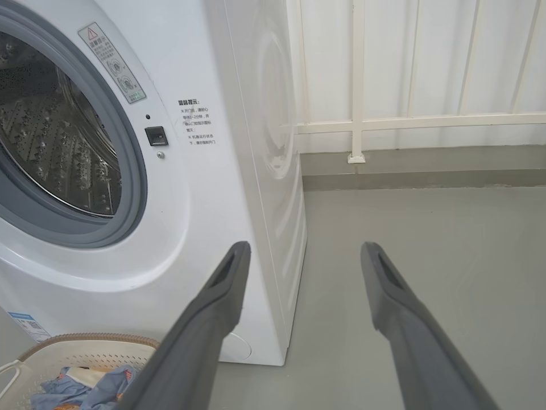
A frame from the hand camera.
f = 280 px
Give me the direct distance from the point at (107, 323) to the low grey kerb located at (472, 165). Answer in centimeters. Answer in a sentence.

Going straight from the point at (107, 323) to the low grey kerb located at (472, 165) covers 119.2 cm.

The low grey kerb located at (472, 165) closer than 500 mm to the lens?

No.

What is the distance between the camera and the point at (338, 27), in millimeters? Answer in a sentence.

Relative to the camera, the point at (338, 27) sits at a depth of 923 mm.

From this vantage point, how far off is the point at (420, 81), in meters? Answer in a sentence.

In camera coordinates, the point at (420, 81) has a depth of 0.963 m.

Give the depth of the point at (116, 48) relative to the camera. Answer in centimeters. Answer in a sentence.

The point at (116, 48) appears at a camera distance of 28.3 cm.

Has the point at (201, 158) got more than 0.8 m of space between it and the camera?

No.

